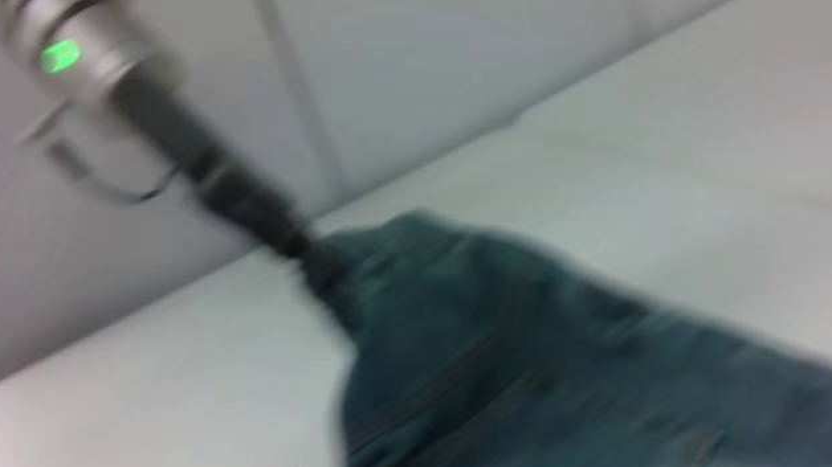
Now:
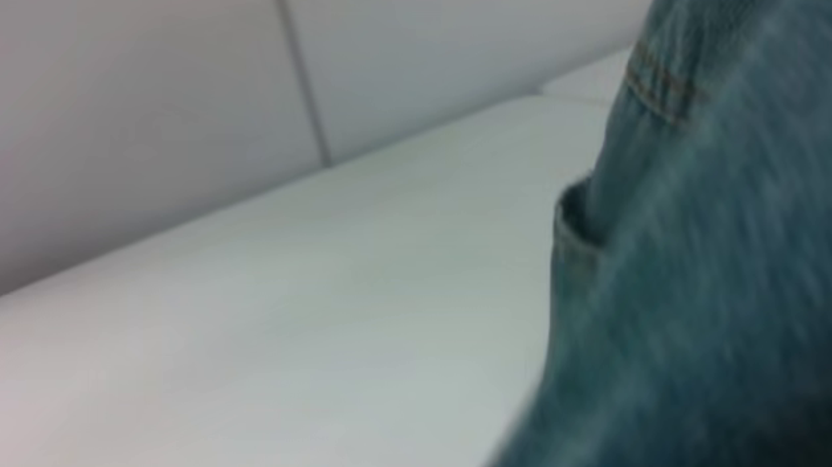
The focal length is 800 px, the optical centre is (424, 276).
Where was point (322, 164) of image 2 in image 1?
[340, 203]
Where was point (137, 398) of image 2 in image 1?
[198, 401]
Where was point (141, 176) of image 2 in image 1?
[202, 229]
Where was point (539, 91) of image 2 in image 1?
[515, 124]
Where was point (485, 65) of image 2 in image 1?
[466, 109]
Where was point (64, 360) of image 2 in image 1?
[154, 374]
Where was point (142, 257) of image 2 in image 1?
[208, 290]
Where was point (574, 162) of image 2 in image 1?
[517, 198]
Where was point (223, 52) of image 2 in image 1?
[253, 132]
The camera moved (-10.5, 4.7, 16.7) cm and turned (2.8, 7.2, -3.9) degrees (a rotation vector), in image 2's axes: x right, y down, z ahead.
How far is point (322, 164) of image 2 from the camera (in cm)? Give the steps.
In image 1: (340, 203)
Lens distortion: small
Without the rotation = (340, 203) rotated by (-2.8, -7.2, 3.9) degrees = (241, 232)
Disparity in x = 241 − 322 = -81 px
Pixels from centre = 241 − 424 = -183 px
Depth = (focal length × move right − pixels from centre × move ahead) / disparity = (800 × (-10.5) − (-183) × 16.7) / (-81) = (-8400 − (-3056.1)) / (-81) = -5343.9 / (-81) = 66.0 cm
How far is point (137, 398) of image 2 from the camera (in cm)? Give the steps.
In image 1: (198, 401)
Lens distortion: small
Without the rotation = (198, 401) rotated by (-2.8, -7.2, 3.9) degrees = (72, 428)
Disparity in x = 72 − 137 = -65 px
Pixels from centre = 72 − 424 = -352 px
Depth = (focal length × move right − pixels from centre × move ahead) / disparity = (800 × (-10.5) − (-352) × 16.7) / (-65) = (-8400 − (-5878.4)) / (-65) = -2521.6 / (-65) = 38.8 cm
